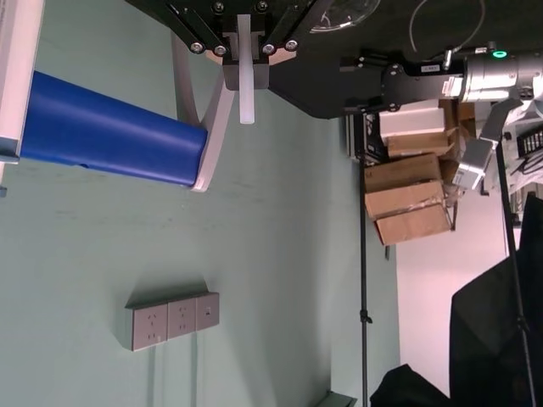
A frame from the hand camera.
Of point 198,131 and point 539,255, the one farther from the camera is point 539,255.
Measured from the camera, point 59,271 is 62 centimeters away.
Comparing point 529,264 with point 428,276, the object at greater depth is point 428,276.
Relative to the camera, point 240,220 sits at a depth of 107 centimeters.
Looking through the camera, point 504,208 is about 110 centimeters away.
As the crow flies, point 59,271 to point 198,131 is 44 centimeters.
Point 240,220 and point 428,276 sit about 192 centimeters from each other.
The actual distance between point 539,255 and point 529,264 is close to 4 centimeters.
